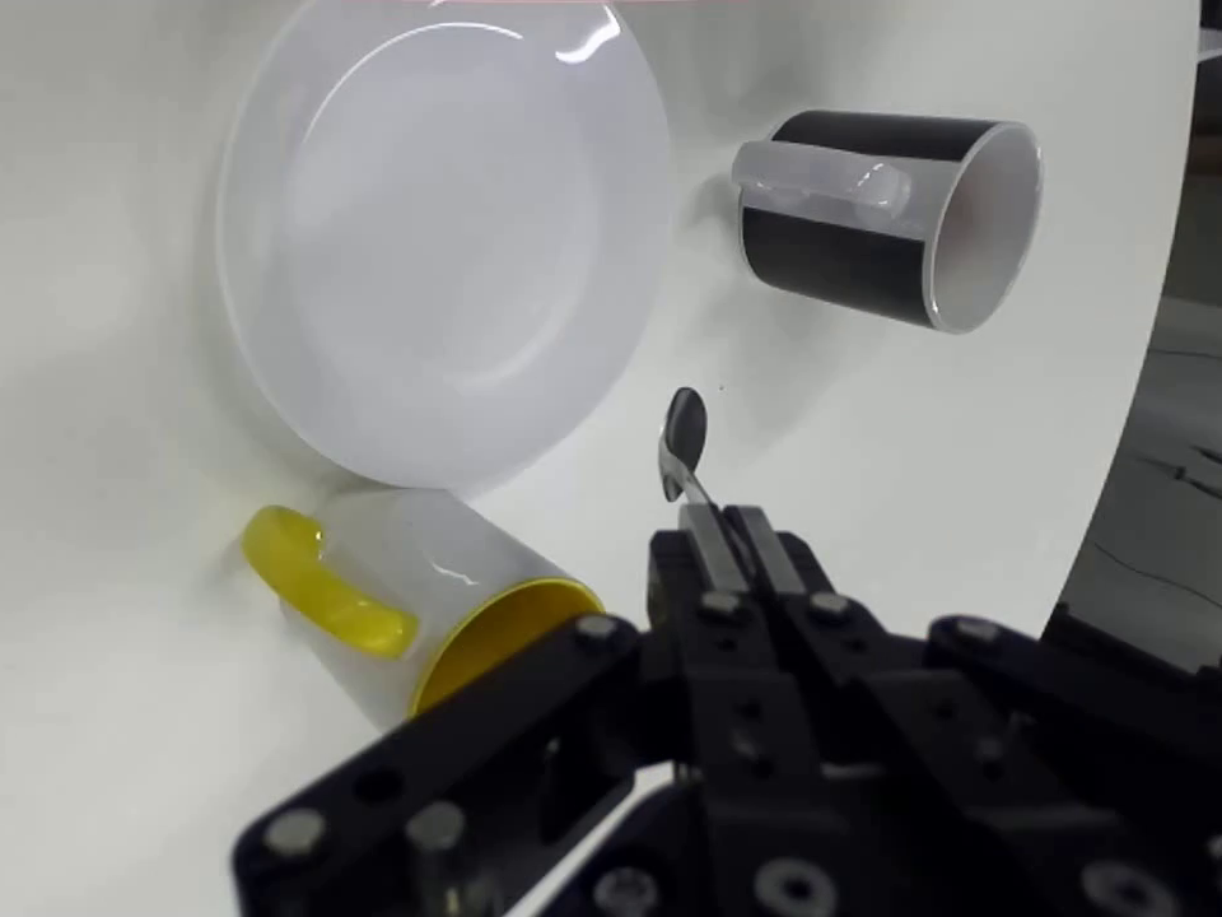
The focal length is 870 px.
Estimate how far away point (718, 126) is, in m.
0.39
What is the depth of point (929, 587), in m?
0.72
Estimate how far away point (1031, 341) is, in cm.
67.9
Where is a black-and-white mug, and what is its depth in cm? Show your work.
Pixel: (845, 263)
Edges: (738, 211), (1034, 230)
Size in pixels = sqrt((1034 - 738)^2 + (230 - 211)^2) = 297 px
Real size: about 13.2 cm
Depth = focal length * real size / size in pixels = 870 * 13.2 / 297 = 38.7 cm
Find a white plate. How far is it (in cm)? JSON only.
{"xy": [444, 203], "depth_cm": 30.9}
